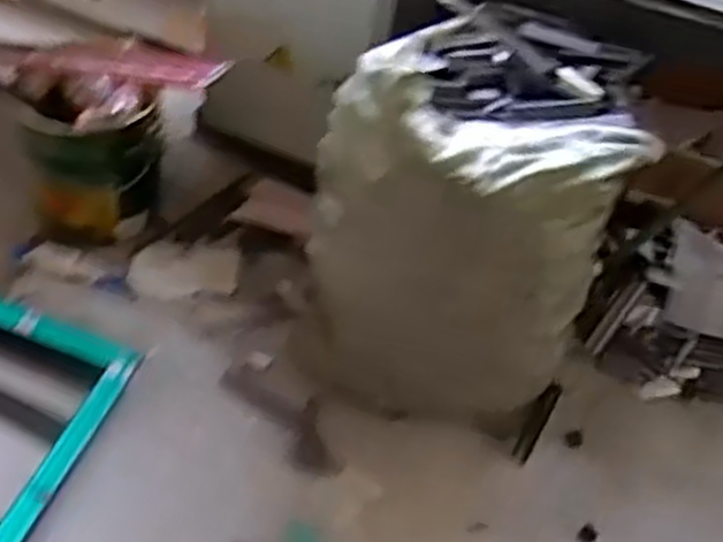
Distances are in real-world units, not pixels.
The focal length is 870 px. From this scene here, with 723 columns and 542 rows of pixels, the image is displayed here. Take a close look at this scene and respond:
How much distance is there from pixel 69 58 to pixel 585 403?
121.4 centimetres

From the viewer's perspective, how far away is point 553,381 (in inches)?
69.35

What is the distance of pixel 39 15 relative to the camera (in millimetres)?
2340

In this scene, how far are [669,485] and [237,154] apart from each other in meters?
1.199

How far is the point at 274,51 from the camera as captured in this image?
181.3 cm

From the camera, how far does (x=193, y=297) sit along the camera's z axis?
1770mm

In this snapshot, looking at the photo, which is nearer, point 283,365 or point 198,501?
point 198,501

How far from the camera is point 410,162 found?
1207mm

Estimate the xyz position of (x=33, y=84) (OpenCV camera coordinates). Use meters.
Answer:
(-0.649, -0.369, 1.661)

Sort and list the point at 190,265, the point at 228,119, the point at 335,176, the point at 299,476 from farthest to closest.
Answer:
1. the point at 228,119
2. the point at 190,265
3. the point at 299,476
4. the point at 335,176

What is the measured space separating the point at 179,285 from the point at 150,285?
0.195 ft

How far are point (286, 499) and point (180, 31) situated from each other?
1.240m

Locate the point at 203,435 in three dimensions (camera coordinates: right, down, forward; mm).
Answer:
(-288, 297, 1568)

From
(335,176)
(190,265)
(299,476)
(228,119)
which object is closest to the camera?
(335,176)

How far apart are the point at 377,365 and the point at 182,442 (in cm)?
37.9

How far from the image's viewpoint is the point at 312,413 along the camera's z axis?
1.611 m

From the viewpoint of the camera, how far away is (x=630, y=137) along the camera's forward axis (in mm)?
1290

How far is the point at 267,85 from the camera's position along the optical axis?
6.222ft

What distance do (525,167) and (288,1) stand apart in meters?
0.715

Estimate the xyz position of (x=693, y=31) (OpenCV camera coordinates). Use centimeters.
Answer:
(79.1, -57.4, 210.1)

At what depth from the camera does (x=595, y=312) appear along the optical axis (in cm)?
185.0

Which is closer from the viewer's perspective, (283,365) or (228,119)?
(283,365)

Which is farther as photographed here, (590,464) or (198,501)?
(590,464)
